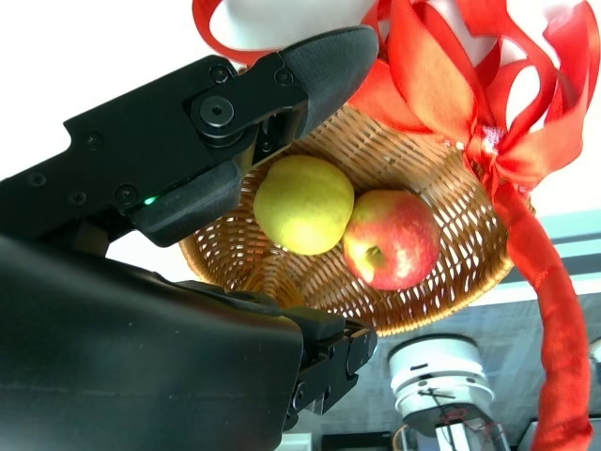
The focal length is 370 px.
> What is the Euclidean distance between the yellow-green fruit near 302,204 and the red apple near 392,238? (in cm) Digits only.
5.7
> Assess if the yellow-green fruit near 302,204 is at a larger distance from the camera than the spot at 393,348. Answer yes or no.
no
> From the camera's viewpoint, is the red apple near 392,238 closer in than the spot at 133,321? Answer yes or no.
no
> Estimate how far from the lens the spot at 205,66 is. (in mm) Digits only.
81
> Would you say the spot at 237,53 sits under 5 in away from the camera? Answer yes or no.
no
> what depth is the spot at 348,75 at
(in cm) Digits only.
9.6
